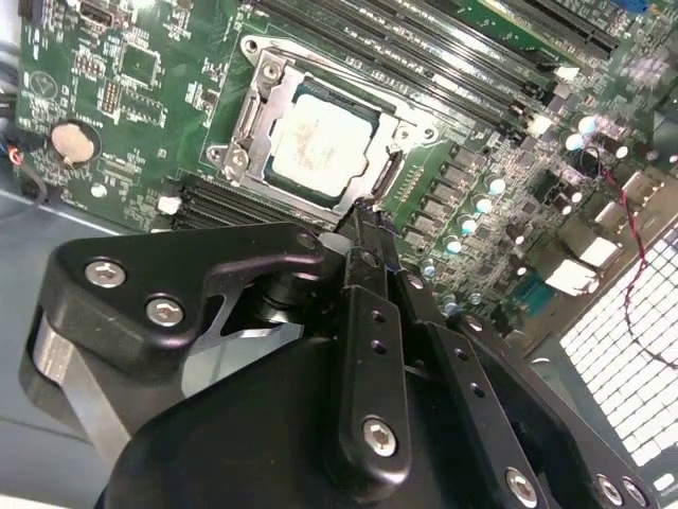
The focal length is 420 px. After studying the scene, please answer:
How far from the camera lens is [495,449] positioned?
0.228 feet

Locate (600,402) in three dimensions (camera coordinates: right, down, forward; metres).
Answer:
(0.126, 0.072, 0.198)

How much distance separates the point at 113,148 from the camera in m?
0.215

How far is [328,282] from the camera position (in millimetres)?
112

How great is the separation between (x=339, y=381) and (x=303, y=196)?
16.3cm

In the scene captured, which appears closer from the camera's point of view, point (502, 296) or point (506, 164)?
point (506, 164)

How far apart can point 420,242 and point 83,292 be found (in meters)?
0.194

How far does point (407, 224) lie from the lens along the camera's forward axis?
0.238 metres

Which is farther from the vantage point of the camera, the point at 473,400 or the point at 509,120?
the point at 509,120

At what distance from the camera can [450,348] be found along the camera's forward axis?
9.3 cm

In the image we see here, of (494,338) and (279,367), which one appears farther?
(494,338)

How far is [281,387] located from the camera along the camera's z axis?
0.072 metres

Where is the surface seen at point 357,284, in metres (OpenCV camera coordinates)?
(0.005, 0.008, 0.106)

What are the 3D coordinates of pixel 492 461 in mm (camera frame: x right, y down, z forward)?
(25, 33, 66)

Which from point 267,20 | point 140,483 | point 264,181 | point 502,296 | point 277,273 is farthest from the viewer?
point 502,296

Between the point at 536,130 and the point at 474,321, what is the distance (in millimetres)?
119

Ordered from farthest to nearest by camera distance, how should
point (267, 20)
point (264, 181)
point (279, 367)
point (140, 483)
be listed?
point (264, 181)
point (267, 20)
point (279, 367)
point (140, 483)

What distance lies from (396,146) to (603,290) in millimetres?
132

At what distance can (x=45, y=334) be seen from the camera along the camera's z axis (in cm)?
7.0

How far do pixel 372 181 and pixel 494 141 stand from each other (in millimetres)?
65

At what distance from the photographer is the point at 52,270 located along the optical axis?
0.066m

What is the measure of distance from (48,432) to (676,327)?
400mm

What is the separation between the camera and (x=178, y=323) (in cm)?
6.8
